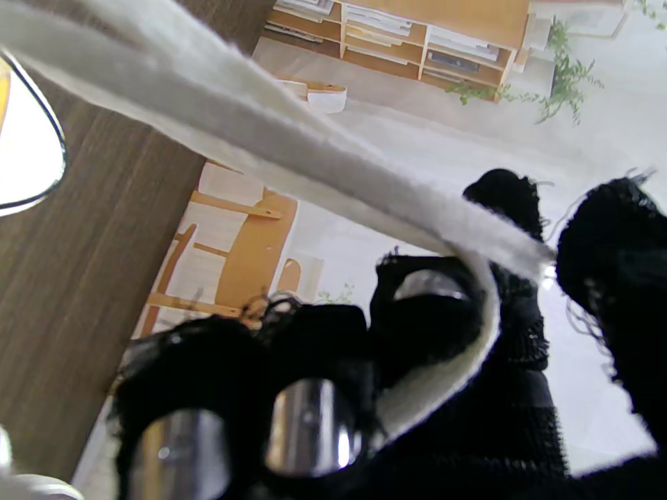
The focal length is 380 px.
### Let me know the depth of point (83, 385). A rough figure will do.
Somewhere near 0.35 m.

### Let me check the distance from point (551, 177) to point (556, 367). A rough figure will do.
Estimated: 0.26 m.

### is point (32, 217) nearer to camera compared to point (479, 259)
nope

